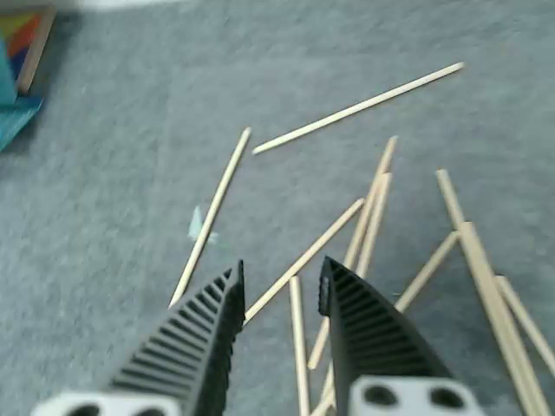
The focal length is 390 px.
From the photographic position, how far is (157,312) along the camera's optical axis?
0.297 meters

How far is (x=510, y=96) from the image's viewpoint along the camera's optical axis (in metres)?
0.322

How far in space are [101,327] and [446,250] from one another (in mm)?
262

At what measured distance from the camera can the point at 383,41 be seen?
364mm

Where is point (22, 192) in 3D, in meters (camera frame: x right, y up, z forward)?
(-0.232, 0.014, 0.360)

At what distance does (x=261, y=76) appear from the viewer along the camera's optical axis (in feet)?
1.216

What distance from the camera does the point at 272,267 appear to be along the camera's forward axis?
0.297 metres

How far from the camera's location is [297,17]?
0.392 meters

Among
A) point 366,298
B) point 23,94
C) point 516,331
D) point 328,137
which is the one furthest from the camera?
point 23,94

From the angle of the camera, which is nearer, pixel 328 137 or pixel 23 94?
pixel 328 137

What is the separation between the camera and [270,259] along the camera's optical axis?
300 mm

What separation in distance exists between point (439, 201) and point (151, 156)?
24.7 cm

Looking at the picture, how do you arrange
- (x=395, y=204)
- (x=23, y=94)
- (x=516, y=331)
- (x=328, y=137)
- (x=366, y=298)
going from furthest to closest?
(x=23, y=94), (x=328, y=137), (x=395, y=204), (x=516, y=331), (x=366, y=298)

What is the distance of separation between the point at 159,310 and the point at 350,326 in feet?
0.757

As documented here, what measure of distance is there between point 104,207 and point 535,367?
342mm

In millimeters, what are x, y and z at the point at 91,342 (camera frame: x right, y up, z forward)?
(-139, -101, 295)

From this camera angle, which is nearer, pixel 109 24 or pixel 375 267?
pixel 375 267

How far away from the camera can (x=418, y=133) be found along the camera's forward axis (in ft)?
1.057

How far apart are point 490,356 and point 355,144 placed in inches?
7.15

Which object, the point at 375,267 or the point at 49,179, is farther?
the point at 49,179

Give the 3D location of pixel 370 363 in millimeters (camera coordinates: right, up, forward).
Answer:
(21, -34, 86)

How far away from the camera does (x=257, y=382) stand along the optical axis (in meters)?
0.267

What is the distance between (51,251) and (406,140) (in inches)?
12.19
